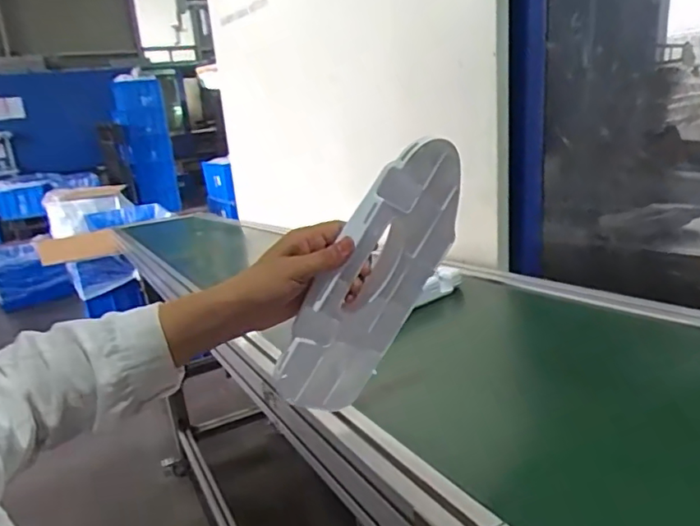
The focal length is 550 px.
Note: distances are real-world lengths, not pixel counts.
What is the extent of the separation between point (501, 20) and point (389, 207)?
691 millimetres

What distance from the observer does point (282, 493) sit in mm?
2122

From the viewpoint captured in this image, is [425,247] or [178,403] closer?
[425,247]

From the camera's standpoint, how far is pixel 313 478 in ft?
6.657

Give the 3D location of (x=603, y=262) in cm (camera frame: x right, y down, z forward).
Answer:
(51.1, -0.1, 111.7)

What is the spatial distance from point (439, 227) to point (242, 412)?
217.3 cm

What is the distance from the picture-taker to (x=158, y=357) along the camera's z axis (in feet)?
1.499

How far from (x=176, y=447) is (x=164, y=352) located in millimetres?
2144

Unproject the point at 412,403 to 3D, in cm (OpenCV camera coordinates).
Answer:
(7.0, 15.7, 62.1)

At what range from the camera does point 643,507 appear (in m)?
0.564

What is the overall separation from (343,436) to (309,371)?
9.4 centimetres

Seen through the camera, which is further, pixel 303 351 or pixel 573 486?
pixel 573 486

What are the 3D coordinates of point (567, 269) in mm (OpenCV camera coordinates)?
(457, 13, 1165)

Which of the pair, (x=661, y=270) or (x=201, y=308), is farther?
(x=661, y=270)

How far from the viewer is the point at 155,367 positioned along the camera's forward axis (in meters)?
0.459

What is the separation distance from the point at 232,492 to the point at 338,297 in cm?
207.1

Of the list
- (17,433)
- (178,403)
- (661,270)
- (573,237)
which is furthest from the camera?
(178,403)

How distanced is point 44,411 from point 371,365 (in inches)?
11.47

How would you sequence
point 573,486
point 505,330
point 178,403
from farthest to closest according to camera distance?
point 178,403 → point 505,330 → point 573,486

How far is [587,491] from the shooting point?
577 mm

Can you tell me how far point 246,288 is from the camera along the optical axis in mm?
462

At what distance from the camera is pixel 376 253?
1.618 feet

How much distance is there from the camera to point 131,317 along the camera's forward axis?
1.504 ft
